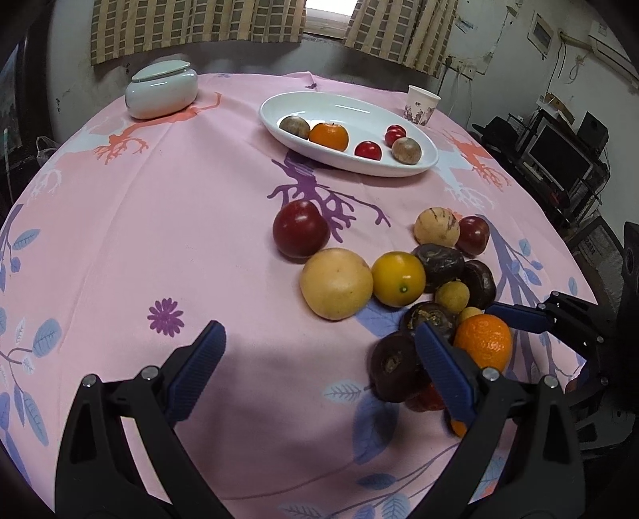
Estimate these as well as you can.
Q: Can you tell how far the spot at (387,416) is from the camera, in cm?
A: 11.9 centimeters
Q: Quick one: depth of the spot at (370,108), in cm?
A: 37.9 centimeters
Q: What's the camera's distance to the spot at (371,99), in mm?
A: 477 millimeters
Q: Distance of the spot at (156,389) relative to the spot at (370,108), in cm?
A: 46.6 centimeters
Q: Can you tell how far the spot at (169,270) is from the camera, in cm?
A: 14.9 centimeters
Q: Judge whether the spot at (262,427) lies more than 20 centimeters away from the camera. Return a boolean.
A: false
